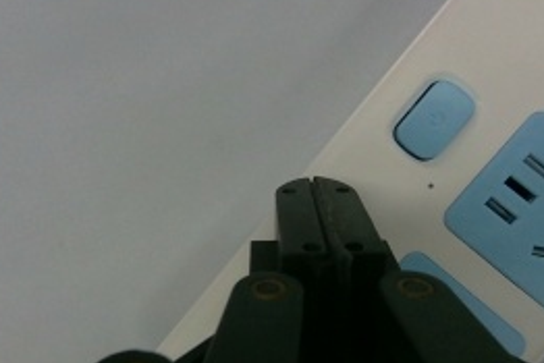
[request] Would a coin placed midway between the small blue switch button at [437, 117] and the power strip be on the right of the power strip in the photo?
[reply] no
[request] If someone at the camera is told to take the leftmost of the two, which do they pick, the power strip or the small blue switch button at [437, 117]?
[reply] the small blue switch button
